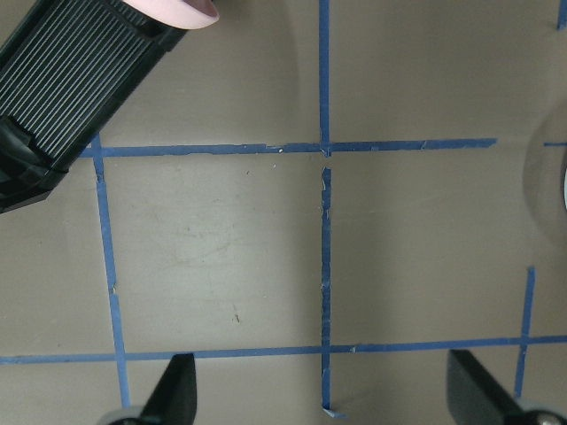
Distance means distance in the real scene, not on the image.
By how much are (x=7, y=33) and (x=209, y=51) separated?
0.195 meters

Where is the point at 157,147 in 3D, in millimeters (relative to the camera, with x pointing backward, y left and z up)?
(-426, 133, 69)

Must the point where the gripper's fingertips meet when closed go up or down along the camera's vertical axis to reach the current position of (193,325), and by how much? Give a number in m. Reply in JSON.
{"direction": "down", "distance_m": 0.070}

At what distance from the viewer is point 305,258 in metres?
0.459

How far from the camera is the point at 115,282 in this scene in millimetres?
457

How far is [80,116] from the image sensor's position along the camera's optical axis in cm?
40.4

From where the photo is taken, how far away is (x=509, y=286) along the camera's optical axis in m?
0.474

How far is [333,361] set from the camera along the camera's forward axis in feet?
1.599

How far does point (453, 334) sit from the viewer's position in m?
0.485

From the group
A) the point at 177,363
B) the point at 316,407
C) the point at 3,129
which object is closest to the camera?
the point at 177,363

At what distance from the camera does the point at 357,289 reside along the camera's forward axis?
46.9 cm

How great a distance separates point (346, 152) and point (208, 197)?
0.508 ft

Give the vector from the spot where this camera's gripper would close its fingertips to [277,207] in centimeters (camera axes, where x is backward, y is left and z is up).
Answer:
(-28.5, 2.1, 6.5)

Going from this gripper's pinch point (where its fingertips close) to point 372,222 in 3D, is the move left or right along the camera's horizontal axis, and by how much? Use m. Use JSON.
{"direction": "right", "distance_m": 0.083}

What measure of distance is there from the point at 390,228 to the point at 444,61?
0.596 feet

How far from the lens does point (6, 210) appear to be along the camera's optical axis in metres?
0.368

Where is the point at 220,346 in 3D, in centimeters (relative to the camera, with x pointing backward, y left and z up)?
(-47.8, 7.6, -15.4)

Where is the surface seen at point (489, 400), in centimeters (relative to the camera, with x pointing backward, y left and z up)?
(-11.3, -5.6, -5.2)

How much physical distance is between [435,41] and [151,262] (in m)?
0.378

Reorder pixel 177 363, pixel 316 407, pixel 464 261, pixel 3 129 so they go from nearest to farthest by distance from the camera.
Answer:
pixel 177 363
pixel 3 129
pixel 464 261
pixel 316 407

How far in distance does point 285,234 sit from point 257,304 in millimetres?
88

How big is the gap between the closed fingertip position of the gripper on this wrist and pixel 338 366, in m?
0.355

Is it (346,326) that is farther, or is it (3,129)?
(346,326)

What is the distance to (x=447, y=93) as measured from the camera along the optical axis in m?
0.425

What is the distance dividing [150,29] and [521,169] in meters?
0.404

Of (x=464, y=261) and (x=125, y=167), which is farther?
(x=464, y=261)

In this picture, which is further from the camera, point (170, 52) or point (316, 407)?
point (316, 407)
